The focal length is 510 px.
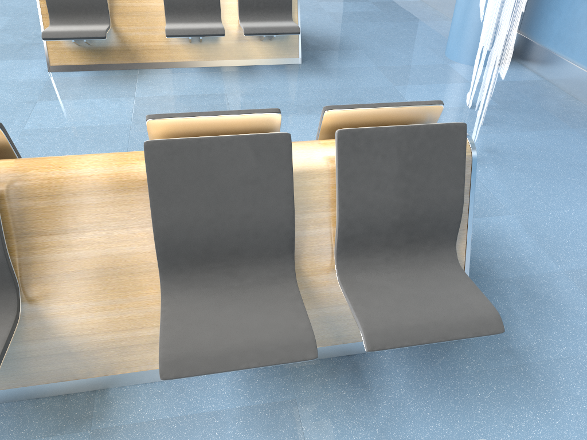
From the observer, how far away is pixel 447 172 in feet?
6.17

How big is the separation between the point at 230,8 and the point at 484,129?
8.14 feet

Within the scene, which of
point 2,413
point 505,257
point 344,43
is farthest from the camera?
point 344,43

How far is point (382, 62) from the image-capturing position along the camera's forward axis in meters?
4.99

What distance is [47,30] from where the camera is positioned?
4109 millimetres

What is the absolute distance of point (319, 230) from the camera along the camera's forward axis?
1.92m

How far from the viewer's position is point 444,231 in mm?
1966

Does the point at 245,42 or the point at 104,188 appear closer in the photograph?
the point at 104,188

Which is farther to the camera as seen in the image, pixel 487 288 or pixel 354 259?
pixel 487 288

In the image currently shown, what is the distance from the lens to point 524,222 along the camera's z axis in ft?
9.52

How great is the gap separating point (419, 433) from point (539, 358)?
26.4 inches

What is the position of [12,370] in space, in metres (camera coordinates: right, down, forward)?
(-1.02, 0.54, 1.84)

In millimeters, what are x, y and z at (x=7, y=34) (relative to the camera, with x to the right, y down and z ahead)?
(-2964, -1924, 5273)

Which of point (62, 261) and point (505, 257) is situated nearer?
point (62, 261)

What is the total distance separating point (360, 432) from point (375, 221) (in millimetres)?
761

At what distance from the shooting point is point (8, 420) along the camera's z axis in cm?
181

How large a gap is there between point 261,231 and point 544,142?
9.16 feet

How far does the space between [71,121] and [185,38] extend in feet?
4.71

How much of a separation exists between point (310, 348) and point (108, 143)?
8.08ft

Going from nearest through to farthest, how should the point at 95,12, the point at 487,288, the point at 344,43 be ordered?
the point at 487,288 < the point at 95,12 < the point at 344,43

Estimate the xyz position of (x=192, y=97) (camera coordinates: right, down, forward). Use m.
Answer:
(-0.83, -1.00, 4.15)

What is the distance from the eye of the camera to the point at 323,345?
6.77 feet

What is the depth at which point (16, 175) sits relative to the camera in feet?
5.51
